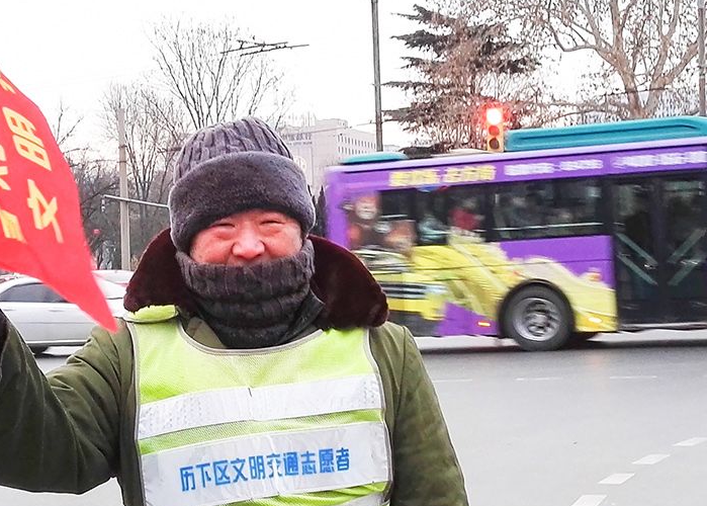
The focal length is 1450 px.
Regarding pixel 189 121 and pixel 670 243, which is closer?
pixel 670 243

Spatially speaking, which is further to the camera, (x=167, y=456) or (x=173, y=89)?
(x=173, y=89)

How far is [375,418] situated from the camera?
2.38m

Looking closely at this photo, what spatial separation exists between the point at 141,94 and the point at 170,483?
55112 millimetres

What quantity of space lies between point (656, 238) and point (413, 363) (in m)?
18.0

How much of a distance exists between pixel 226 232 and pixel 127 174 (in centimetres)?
5054

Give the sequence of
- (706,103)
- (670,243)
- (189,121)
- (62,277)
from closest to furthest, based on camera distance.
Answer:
(62,277), (670,243), (706,103), (189,121)

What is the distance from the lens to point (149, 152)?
57605 millimetres

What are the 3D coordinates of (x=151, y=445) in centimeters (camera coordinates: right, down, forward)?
(-33, 31, 239)

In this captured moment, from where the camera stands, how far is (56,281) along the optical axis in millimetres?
2207

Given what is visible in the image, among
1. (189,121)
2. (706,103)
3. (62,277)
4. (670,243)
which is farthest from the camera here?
(189,121)

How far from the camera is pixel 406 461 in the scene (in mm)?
2422

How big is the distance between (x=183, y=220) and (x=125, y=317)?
0.85ft

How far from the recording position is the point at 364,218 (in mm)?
21946

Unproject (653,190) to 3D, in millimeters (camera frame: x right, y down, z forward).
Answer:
(4197, -884, 20129)

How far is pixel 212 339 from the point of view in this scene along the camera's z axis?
2425 mm

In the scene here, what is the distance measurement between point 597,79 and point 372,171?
79.2 feet

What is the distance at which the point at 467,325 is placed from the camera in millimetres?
21242

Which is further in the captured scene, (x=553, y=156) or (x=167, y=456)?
(x=553, y=156)

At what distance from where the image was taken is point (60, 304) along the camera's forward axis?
25.2m

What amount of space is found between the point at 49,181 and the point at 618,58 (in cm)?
4196

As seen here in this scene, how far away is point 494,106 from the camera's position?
2466cm

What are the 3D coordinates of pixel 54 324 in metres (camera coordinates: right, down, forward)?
(-4.90, 1.20, 24.54)
